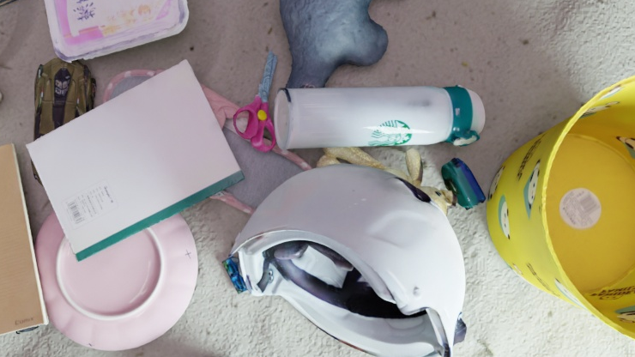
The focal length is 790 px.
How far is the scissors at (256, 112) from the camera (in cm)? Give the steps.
Edge pixels: (269, 50), (267, 152)
Physical span across the line of sight ≈ 11.5 cm
Span in pixels = √((269 - 267)² + (152 - 50)²) = 102 px
Depth = focal length × physical span / span in pixels = 790 × 11.5 / 102 = 89.1 cm
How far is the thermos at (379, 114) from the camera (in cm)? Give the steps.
Edge pixels: (272, 118), (485, 114)
Physical span across the line of sight ≈ 23.2 cm
Span in pixels = √((485 - 272)² + (118 - 114)²) = 213 px
Depth = focal length × physical span / span in pixels = 790 × 23.2 / 213 = 86.0 cm
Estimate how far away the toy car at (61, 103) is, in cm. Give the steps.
Edge pixels: (52, 58), (52, 130)
Physical span across the line of sight ≈ 8.4 cm
Span in pixels = 130 - 58 = 72 px
Depth = focal length × physical span / span in pixels = 790 × 8.4 / 72 = 92.2 cm
